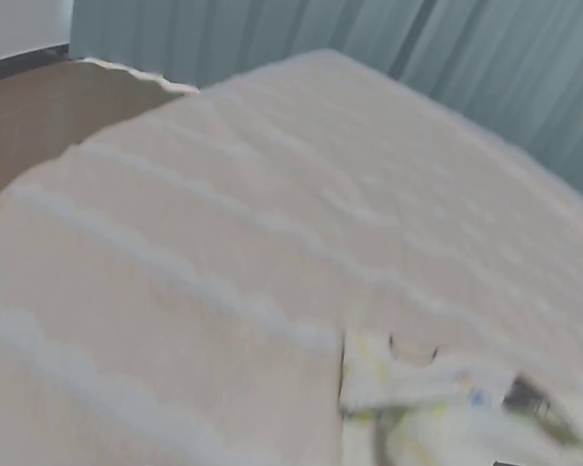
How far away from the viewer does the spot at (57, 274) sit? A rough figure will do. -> 16 cm
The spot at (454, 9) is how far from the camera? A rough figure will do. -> 119 cm
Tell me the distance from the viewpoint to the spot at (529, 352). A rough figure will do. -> 23 cm
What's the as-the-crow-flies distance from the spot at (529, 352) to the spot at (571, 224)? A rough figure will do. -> 57 cm
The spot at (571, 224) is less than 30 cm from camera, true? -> no
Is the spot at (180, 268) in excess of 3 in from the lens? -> yes
